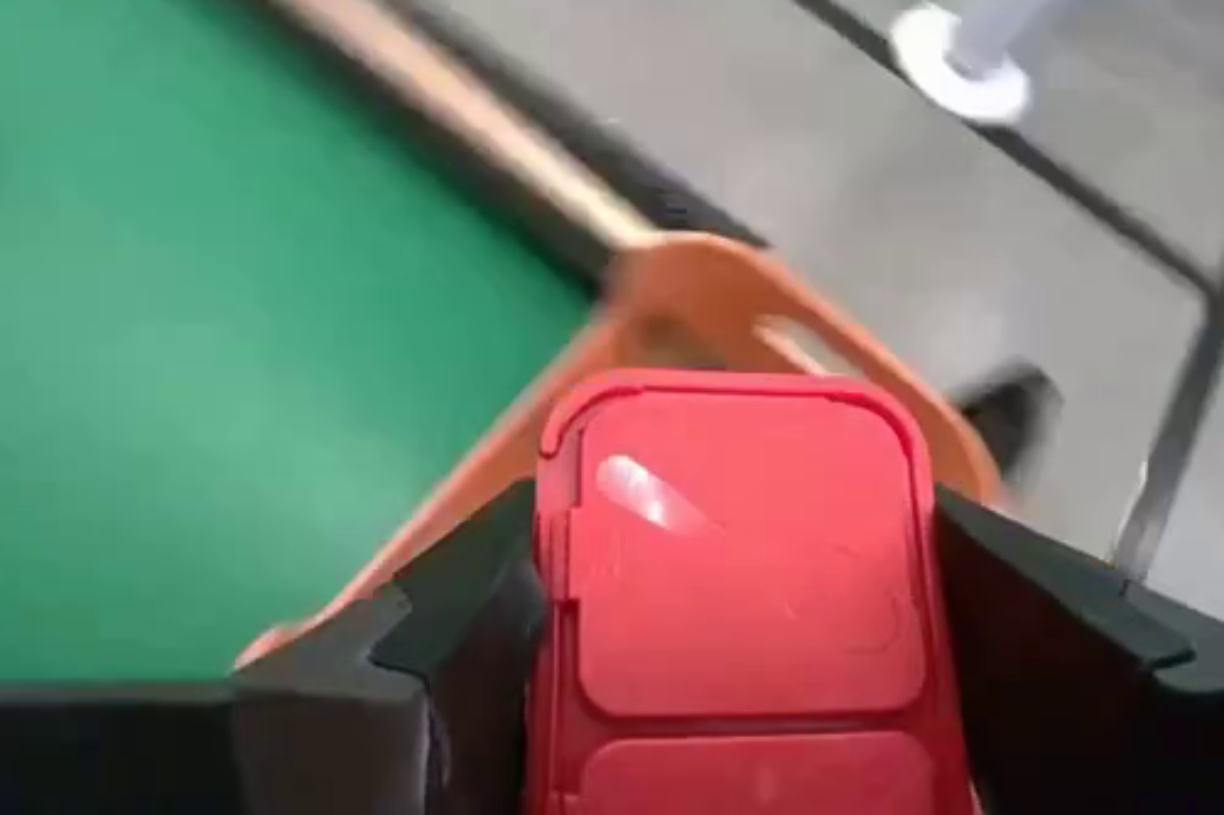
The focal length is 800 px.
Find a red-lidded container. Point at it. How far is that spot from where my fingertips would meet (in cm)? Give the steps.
Where the fingertips would meet: at (733, 514), depth ≈ 10.9 cm
Red-lidded container: at (742, 676), depth ≈ 8.6 cm
Forward = object depth - fingertip depth = 8.6 - 10.9 = -2.3 cm
Right of the fingertips ≈ -0.1 cm
Down from the fingertips ≈ 1.4 cm
Straight-line distance = √(forward² + right² + down²) = √((-2.3)² + (-0.1)² + 1.4²) = 2.7 cm
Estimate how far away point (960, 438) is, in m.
0.262
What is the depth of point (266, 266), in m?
0.317
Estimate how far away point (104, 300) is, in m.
0.296
